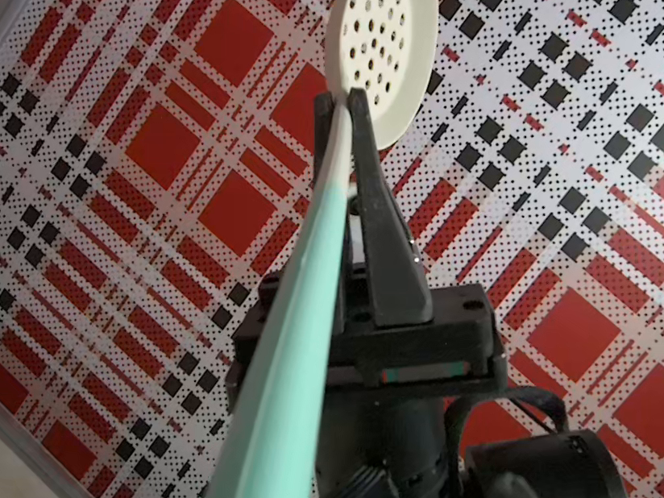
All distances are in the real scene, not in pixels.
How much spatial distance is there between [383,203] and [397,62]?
0.077m

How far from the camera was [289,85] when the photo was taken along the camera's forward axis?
0.594m

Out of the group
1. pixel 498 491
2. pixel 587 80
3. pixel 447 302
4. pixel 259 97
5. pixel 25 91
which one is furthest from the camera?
pixel 25 91

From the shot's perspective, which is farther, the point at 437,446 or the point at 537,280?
the point at 537,280

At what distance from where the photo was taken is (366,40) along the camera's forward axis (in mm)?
210

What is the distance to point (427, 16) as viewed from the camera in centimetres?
23.6

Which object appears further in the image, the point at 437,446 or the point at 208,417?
the point at 208,417

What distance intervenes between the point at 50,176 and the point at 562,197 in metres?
0.591

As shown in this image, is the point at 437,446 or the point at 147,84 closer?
the point at 437,446

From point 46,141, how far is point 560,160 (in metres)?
0.593

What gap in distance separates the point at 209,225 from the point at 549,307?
0.385 metres

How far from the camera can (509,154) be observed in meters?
0.555

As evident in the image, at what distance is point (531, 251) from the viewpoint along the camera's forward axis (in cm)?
56.4

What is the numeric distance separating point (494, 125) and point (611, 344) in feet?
0.807

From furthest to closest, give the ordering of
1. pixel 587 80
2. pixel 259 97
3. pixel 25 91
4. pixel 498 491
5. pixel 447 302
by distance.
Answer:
pixel 25 91
pixel 259 97
pixel 587 80
pixel 447 302
pixel 498 491

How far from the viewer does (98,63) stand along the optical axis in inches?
25.15

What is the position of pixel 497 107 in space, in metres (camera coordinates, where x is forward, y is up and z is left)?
(0.551, 0.141, -0.176)

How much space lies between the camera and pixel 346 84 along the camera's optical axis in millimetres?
206

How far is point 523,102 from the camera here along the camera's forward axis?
545mm

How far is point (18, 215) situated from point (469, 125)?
1.802 feet

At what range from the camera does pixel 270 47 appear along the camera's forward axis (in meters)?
0.592

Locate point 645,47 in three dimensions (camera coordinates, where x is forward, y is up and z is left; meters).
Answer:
(0.511, 0.189, -0.314)

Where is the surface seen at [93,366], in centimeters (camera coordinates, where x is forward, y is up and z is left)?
(69.4, -12.9, 28.7)
